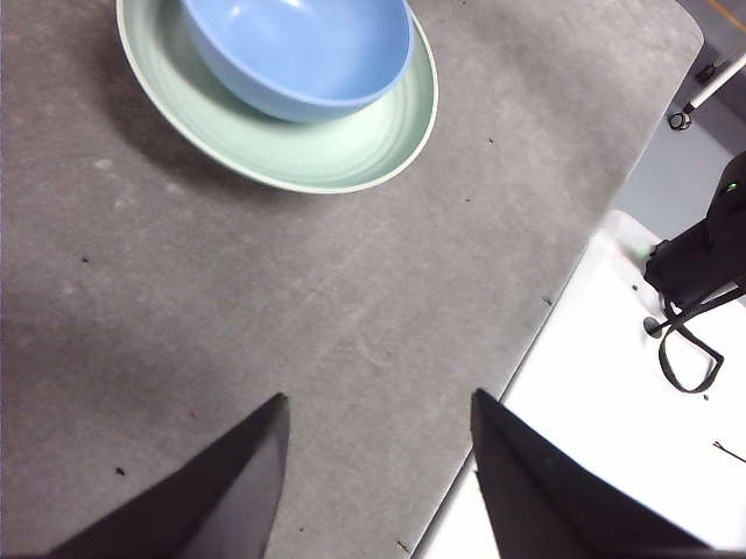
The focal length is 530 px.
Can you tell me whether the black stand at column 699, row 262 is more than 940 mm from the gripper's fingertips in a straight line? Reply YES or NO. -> NO
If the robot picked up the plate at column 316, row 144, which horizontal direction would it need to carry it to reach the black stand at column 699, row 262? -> right
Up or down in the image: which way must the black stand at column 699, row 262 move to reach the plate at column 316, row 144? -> up
